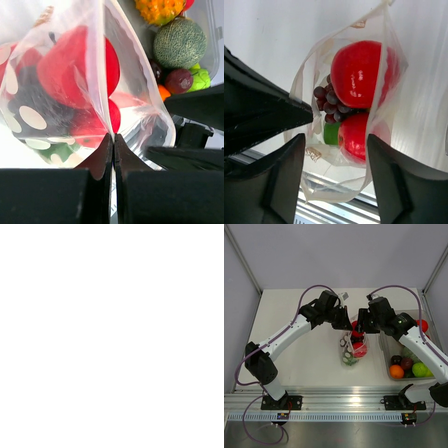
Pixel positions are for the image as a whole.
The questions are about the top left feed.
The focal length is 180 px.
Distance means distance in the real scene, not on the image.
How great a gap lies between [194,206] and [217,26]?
58.9cm

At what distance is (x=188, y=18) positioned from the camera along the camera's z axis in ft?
1.303

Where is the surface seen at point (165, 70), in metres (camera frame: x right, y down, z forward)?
(0.128, -0.099, 0.432)

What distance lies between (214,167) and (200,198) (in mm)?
89

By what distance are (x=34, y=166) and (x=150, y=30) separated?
16.00 inches

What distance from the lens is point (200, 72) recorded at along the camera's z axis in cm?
42.7

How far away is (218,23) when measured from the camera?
1.586ft

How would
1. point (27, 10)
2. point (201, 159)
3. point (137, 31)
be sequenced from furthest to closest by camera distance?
point (137, 31), point (27, 10), point (201, 159)

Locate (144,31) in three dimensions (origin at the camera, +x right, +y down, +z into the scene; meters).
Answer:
(0.081, -0.198, 0.447)

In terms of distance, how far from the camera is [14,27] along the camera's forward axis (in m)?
0.291

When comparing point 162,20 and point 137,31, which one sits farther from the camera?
point 137,31

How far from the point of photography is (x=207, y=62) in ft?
1.697

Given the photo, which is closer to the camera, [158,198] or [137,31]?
[158,198]

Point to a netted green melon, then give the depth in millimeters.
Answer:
[179, 43], 381 millimeters

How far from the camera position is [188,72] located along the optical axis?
400 mm

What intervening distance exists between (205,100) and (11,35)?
0.977ft

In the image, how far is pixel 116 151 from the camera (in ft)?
0.336

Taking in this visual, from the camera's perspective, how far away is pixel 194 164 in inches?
4.44
